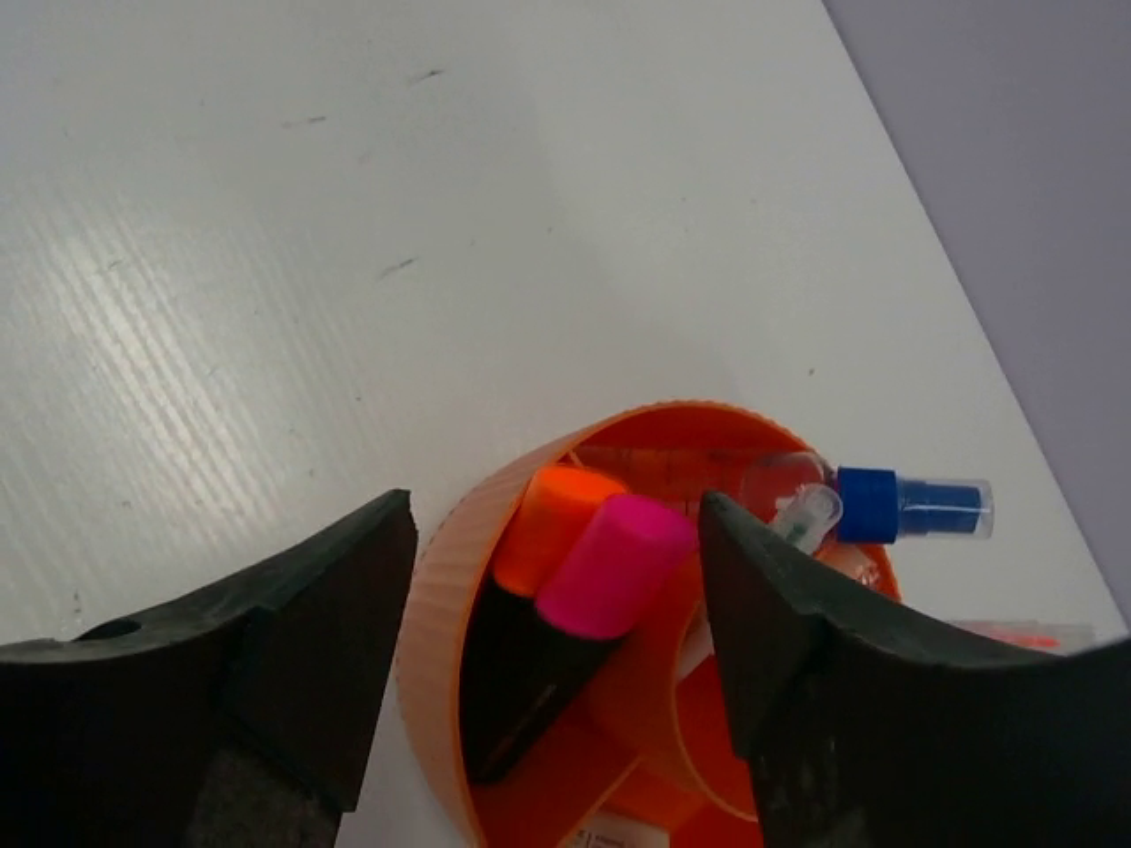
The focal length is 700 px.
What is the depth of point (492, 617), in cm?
18.0
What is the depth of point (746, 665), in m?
0.104
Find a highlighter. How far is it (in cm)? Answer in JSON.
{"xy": [638, 539], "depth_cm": 15.2}
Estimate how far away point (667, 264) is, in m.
0.324
